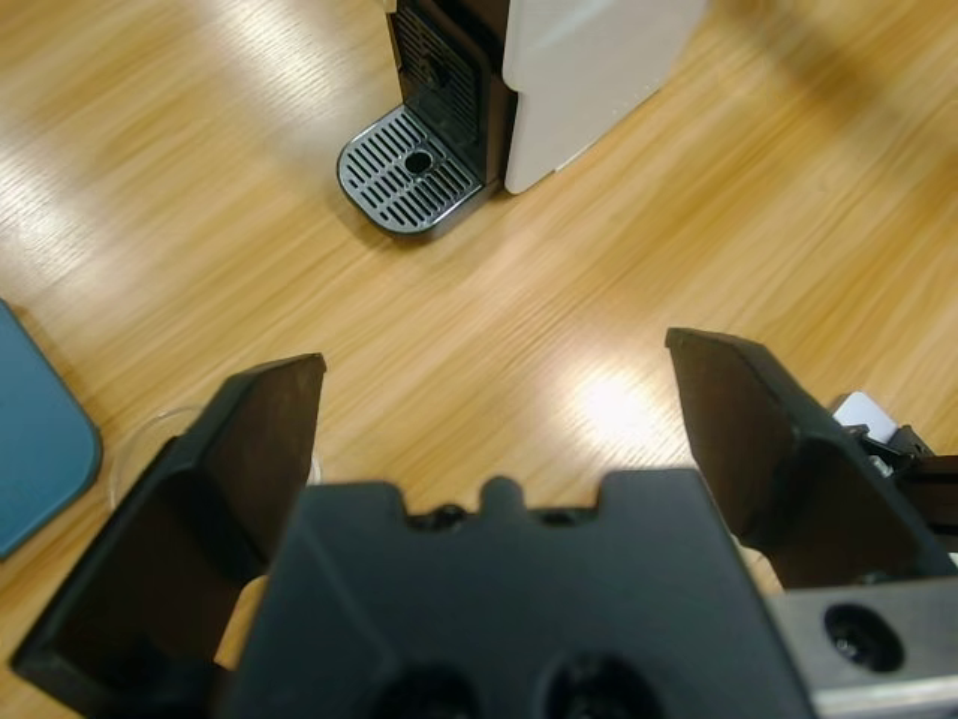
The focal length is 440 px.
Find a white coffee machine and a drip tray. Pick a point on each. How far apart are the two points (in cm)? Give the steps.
White coffee machine: at (514, 83), depth ≈ 22.2 cm
Drip tray: at (400, 176), depth ≈ 30.1 cm
Difference in the image plane ≈ 7.3 cm
Depth difference = 30.1 - 22.2 = 7.9 cm
Distance = √(difference in the image plane² + depth difference²) = √(7.3² + 7.9²) = 10.8 cm
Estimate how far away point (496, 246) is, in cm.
32.6
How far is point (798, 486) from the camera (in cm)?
7.7
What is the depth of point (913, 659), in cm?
4.3
